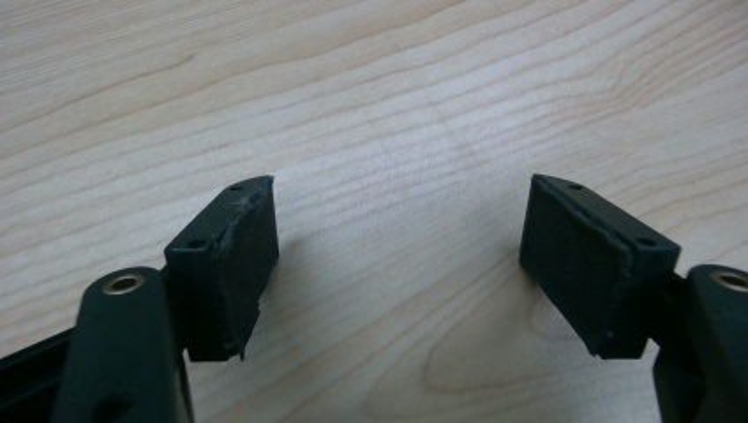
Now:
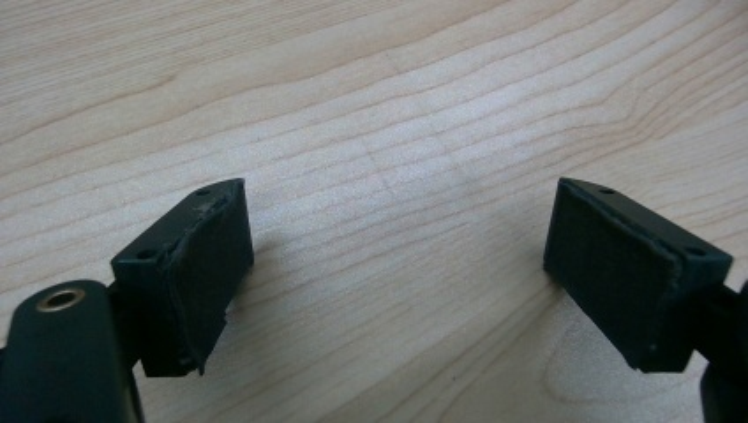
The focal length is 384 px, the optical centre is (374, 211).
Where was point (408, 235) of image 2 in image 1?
[405, 193]
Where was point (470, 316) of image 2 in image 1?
[461, 263]
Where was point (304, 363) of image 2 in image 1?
[309, 304]
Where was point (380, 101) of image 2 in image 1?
[380, 75]
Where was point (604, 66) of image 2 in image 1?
[592, 41]
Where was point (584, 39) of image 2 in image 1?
[574, 17]
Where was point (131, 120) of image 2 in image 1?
[154, 95]
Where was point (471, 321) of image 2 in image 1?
[462, 268]
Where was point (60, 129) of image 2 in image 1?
[91, 104]
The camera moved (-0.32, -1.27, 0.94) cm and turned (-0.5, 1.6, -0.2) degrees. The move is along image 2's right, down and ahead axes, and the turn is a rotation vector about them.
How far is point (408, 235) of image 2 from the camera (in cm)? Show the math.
Match in image 1: (405, 193)
Lens distortion: small
With the camera's turn undone = (405, 193) rotated by (0.5, -1.6, 0.2) degrees = (394, 190)
Shift in y = 190 − 235 = -45 px
Pixels from centre = 190 − 211 = -21 px
Depth = (focal length × move down − pixels from centre × move ahead) / shift = (384 × (-1.27) − (-21) × 0.94) / (-45) = (-487.68 − (-19.74)) / (-45) = -467.94 / (-45) = 10.4 cm
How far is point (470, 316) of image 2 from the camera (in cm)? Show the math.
Match in image 1: (461, 263)
Lens distortion: small
With the camera's turn undone = (461, 263) rotated by (0.5, -1.6, 0.2) degrees = (450, 260)
Shift in y = 260 − 316 = -56 px
Pixels from centre = 260 − 211 = 49 px
Depth = (focal length × move down − pixels from centre × move ahead) / shift = (384 × (-1.27) − 49 × 0.94) / (-56) = (-487.68 − 46.06) / (-56) = -533.74 / (-56) = 9.5 cm
